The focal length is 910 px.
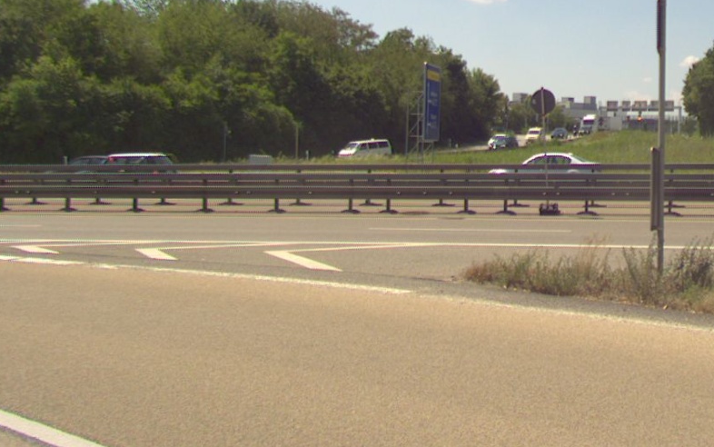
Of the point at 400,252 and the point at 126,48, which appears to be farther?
the point at 126,48

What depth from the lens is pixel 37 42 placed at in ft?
258

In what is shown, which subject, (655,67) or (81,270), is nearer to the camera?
(655,67)

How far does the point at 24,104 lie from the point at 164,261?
214 feet

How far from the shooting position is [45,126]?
74.0 m

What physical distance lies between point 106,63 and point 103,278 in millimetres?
72902

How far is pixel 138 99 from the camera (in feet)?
248

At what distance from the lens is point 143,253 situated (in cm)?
1296

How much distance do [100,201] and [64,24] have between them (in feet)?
185

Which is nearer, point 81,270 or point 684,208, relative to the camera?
point 81,270

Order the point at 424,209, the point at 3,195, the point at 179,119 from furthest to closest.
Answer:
the point at 179,119 → the point at 3,195 → the point at 424,209

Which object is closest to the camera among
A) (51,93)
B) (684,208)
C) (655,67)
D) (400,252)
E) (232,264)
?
(655,67)

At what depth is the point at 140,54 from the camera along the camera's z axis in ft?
262

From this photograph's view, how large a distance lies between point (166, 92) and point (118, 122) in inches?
247

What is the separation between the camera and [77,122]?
75323mm

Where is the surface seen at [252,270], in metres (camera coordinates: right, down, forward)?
(-1.08, 0.48, 10.59)

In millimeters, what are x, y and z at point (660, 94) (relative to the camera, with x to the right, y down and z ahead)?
(2788, -1143, 7952)

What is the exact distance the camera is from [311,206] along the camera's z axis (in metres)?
24.9

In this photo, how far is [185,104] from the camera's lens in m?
79.4

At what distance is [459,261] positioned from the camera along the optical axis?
1088 cm

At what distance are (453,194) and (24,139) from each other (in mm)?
59333

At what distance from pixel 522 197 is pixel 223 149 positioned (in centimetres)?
6250

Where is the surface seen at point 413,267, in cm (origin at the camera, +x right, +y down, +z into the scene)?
(66, 48, 1029)
